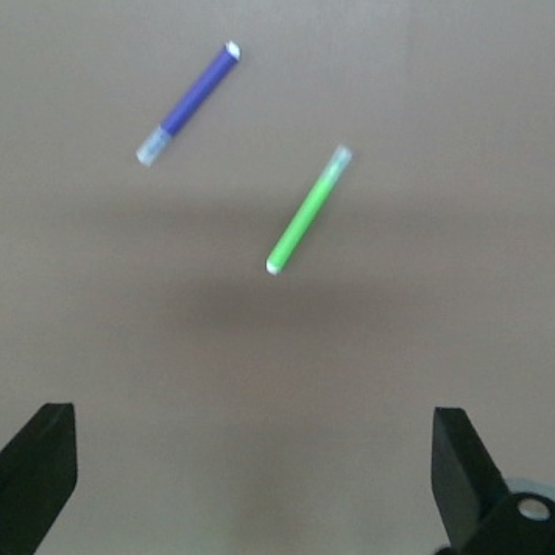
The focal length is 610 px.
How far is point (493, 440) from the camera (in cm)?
60.5
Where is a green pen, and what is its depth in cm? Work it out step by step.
Position in the image: (337, 166)
Opposite edges: (269, 272), (347, 148)
Apparent size = √((347 - 269)² + (272 - 148)²) = 146 px
True size ≈ 13.5 cm
Distance from the camera = focal length × true size / apparent size = 610 × 13.5 / 146 = 56.4 cm
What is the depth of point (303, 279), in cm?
57.1
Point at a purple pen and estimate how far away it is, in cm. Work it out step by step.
Position in the image: (222, 64)
Opposite edges: (140, 161), (238, 46)
Apparent size = √((238 - 140)² + (161 - 46)²) = 151 px
True size ≈ 13.6 cm
Distance from the camera = focal length × true size / apparent size = 610 × 13.6 / 151 = 54.9 cm
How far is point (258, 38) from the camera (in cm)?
52.5
